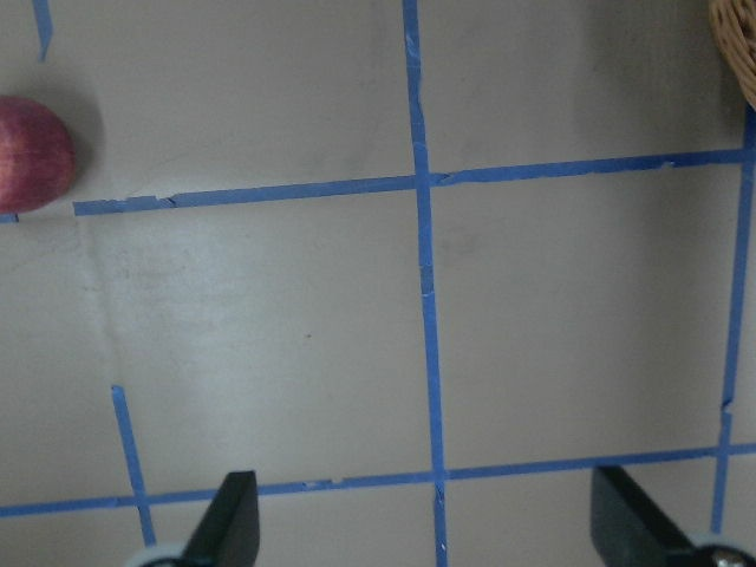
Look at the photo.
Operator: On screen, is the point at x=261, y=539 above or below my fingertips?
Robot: below
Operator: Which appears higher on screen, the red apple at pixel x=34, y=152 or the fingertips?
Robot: the red apple at pixel x=34, y=152
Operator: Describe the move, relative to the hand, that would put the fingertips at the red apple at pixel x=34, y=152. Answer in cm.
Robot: 22.3 left, 11.7 up, 18.6 forward
